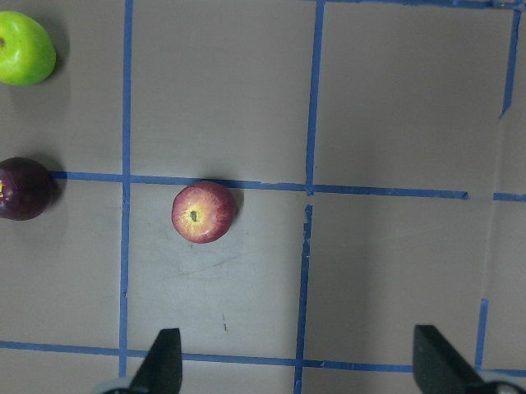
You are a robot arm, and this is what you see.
**How far does the red apple at pixel (26, 184) sit to either side of the jaws, in cm? Use signs: + is left.**
+29.5

**Determine if the end effector, advanced 70 cm along its pointing direction, would still be short of the red apple at pixel (26, 184).**
No

